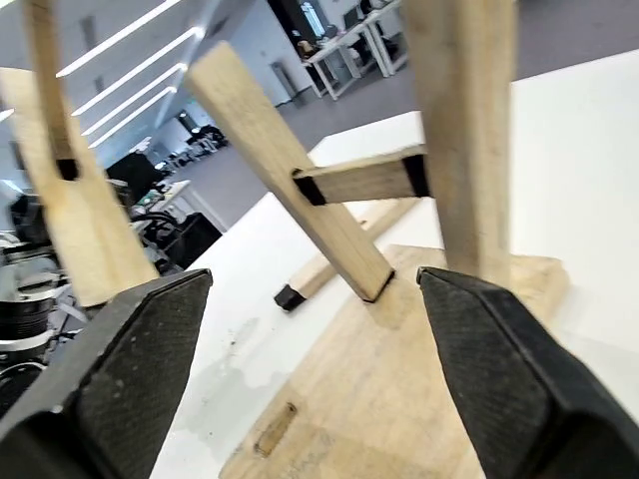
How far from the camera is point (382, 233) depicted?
38.1 cm

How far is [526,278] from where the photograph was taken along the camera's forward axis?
0.21 metres

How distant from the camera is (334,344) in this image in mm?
268

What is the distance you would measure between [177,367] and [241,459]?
0.21 meters

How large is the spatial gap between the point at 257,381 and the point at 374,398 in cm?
16.8

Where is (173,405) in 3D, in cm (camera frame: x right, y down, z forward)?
(-3.6, 3.7, 7.5)

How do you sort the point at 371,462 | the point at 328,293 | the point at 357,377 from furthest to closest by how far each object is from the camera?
1. the point at 328,293
2. the point at 357,377
3. the point at 371,462

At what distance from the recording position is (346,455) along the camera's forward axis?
0.627 feet

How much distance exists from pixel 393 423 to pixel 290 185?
176mm

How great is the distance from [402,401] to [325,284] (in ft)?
0.66

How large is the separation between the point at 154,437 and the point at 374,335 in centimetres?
20.2

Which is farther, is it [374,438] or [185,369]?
[374,438]

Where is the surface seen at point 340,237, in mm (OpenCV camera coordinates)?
(20, -17, 258)

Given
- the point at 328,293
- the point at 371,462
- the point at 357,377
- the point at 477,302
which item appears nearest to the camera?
the point at 477,302

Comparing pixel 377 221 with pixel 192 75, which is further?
pixel 377 221

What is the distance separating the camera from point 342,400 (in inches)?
8.73

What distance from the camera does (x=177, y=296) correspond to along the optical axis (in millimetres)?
79

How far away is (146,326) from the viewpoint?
0.213 ft

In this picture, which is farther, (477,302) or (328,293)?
(328,293)

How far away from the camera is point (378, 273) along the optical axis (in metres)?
0.28

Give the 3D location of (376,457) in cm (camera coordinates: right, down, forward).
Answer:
(3.5, 11.8, 17.9)

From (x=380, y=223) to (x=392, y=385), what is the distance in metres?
0.21

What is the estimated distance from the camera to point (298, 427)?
0.750 feet
